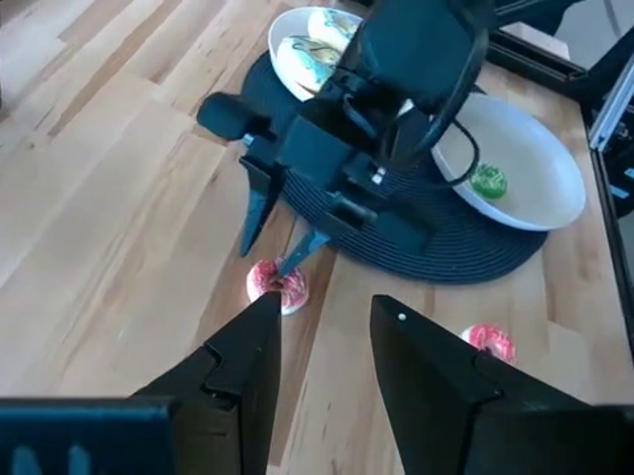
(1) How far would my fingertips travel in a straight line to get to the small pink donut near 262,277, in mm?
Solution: 229
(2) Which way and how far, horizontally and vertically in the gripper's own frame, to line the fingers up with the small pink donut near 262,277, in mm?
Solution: 37 to the left, 85 down
